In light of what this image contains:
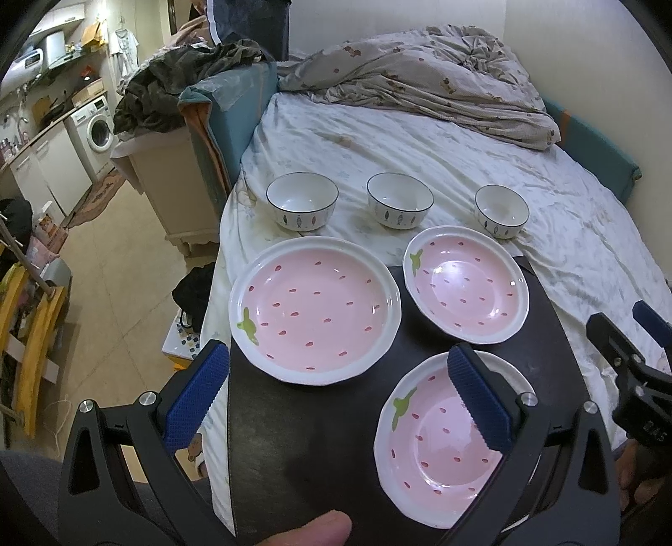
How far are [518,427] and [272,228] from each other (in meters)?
0.400

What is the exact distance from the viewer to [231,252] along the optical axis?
0.362 m

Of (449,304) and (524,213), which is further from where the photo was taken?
(524,213)

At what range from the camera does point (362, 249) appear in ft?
1.099

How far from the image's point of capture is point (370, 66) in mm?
824

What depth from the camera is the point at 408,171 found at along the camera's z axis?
0.518m

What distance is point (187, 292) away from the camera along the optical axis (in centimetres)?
55.5

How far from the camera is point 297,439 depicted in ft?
0.709

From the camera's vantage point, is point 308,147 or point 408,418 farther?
point 308,147

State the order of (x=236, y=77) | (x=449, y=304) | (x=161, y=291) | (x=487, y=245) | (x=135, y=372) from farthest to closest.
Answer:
(x=161, y=291) → (x=135, y=372) → (x=236, y=77) → (x=487, y=245) → (x=449, y=304)

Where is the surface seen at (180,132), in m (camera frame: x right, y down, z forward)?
(-0.411, -0.358, 0.515)

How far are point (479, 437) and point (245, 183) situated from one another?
0.545 metres

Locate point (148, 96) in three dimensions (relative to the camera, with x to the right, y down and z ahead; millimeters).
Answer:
(-485, -443, 414)

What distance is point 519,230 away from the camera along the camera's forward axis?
387 millimetres

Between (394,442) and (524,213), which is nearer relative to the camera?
(394,442)

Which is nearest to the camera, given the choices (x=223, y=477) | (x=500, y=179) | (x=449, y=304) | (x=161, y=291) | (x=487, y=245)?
(x=223, y=477)

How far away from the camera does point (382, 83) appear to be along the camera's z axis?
32.52 inches

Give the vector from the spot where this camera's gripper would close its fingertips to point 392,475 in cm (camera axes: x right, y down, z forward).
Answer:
(4.8, 14.9, 4.2)

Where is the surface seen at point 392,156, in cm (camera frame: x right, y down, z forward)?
(12.7, -26.7, 55.9)

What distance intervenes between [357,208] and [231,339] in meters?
0.296

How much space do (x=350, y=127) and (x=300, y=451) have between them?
0.776 metres

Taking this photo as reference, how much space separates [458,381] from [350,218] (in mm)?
358

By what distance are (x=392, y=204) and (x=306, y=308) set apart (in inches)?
10.12

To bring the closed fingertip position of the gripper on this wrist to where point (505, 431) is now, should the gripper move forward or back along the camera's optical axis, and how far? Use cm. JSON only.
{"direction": "back", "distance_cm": 7.6}

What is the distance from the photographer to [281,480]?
7.35 inches

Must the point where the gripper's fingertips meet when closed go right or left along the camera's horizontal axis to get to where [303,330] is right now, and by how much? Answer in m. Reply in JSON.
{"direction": "left", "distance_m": 0.039}

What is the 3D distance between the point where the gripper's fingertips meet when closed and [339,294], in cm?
19.2
